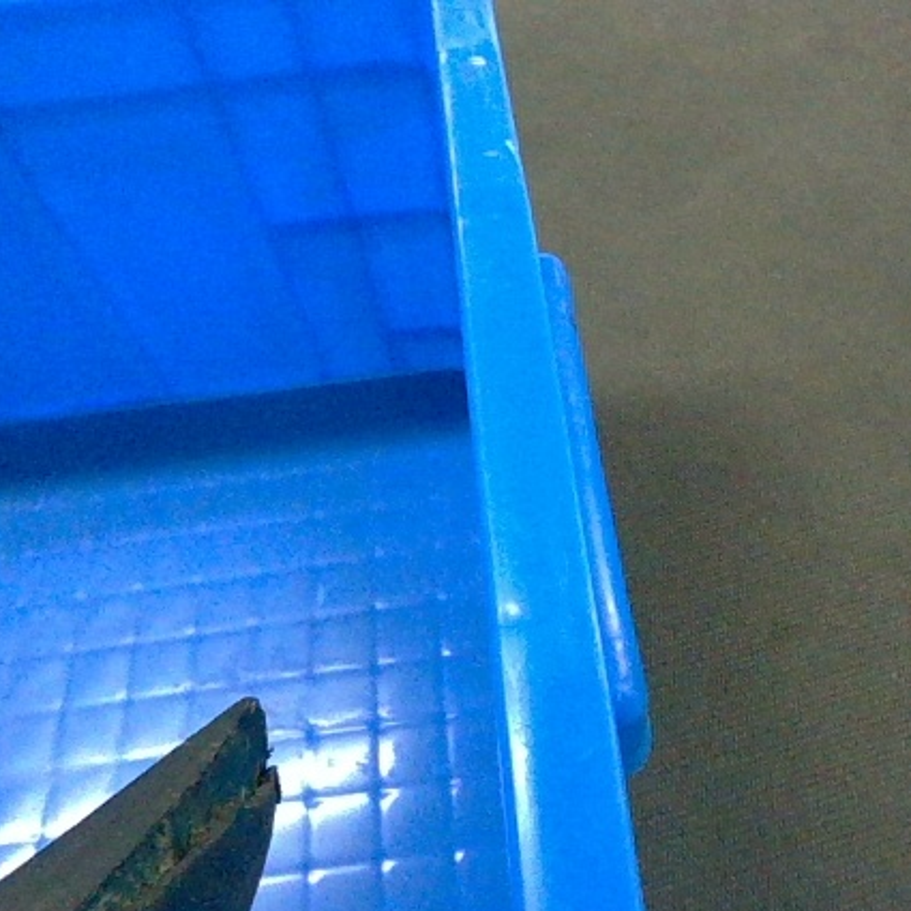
tool tip to the blue box along axis:
25.0 cm
the blue box lateral offset:
left: 14.8 cm
